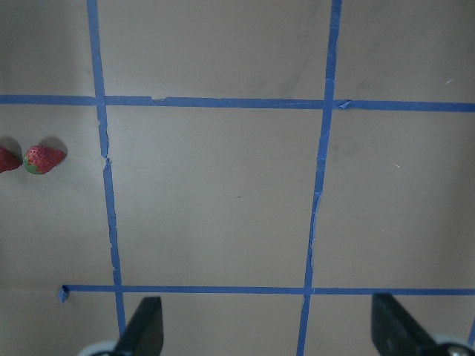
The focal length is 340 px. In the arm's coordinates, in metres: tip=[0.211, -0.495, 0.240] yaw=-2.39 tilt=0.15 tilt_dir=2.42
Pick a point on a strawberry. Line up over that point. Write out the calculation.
Strawberry: at (41, 159)
Where the gripper would land: (247, 176)
Error right in the picture ≈ -0.215 m
Error up in the picture ≈ 0.030 m
Picture right, in the arm's axes = (cos(yaw), sin(yaw)) = (cos(-2.39), sin(-2.39)) = (-0.731, -0.683)
Picture up, in the arm's axes = (-sin(yaw), cos(yaw)) = (0.683, -0.731)
Move = error right * picture right + error up * picture up = -0.215 * (-0.731, -0.683) + 0.030 * (0.683, -0.731) = (0.178, 0.125) m
New position = tip + move = (0.211, -0.495) + (0.178, 0.125) = (0.389, -0.370) m
Distance to move = sqrt(0.178^2 + 0.125^2) = 0.218 m
Lined up to begin with (within 0.02 m)? 0.218 >= 0.02, so no
